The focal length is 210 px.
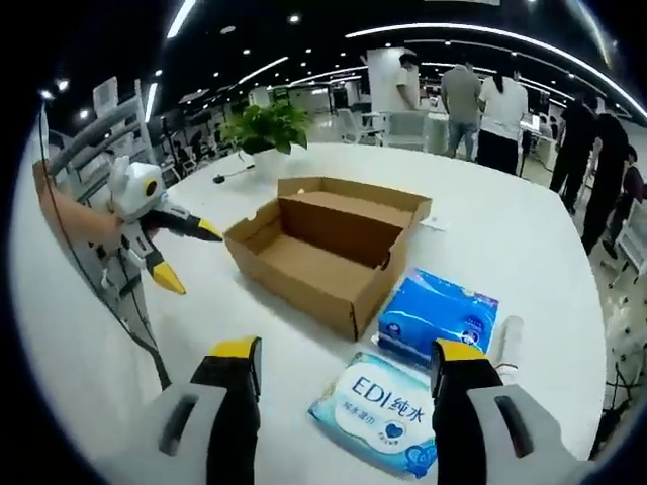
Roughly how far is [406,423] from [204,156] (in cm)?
649.9

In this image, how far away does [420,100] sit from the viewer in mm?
4333

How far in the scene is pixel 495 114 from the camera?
1.09m

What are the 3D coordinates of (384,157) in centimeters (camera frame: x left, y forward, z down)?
(-20.5, 88.6, -40.2)

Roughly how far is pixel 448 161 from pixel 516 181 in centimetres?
32.5

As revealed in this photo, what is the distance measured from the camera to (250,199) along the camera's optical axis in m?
0.69

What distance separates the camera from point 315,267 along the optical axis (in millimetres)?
386

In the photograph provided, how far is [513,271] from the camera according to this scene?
12.13 inches

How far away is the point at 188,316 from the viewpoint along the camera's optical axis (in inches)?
12.58

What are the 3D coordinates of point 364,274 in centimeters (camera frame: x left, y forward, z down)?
(-4.3, 36.0, 4.7)

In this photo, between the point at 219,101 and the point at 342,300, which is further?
the point at 219,101

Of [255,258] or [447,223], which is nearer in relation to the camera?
[255,258]

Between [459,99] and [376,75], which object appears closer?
[459,99]

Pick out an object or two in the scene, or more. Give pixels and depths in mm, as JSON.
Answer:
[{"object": "potted plant", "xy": [265, 126], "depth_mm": 653}, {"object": "blue pack", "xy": [440, 315], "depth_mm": 210}, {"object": "wipes pack", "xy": [389, 412], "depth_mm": 143}, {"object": "box", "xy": [328, 248], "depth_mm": 422}]

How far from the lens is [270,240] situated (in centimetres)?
45.7

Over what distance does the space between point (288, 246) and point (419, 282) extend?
28.9cm

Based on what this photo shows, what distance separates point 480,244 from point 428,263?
0.14 meters

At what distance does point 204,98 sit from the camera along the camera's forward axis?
4.35 metres
